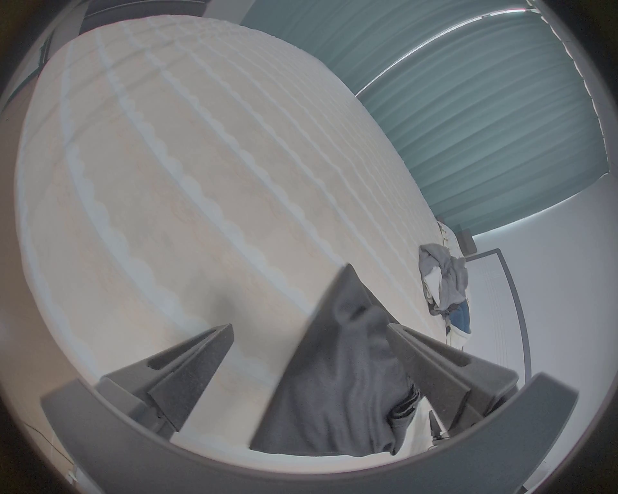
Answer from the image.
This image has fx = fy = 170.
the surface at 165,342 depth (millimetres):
81
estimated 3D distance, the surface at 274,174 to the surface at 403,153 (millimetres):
1507
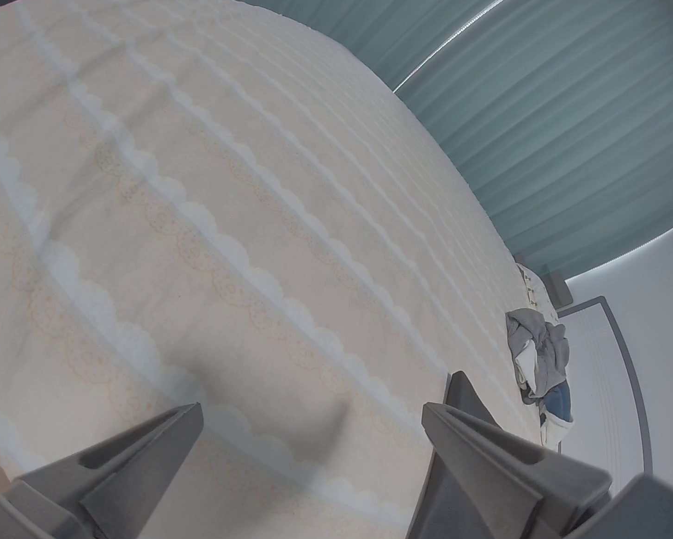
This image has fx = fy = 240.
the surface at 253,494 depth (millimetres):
82
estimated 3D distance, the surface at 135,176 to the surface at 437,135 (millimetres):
1603
